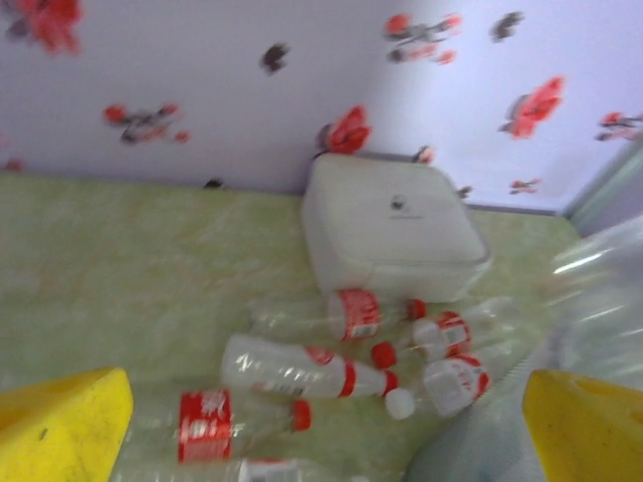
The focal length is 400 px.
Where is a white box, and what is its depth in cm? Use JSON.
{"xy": [389, 230], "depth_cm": 55.5}
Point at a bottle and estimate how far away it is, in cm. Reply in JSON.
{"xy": [255, 364], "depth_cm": 40.9}
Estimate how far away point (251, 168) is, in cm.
65.8
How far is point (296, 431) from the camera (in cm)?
42.9
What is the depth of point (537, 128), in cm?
70.9
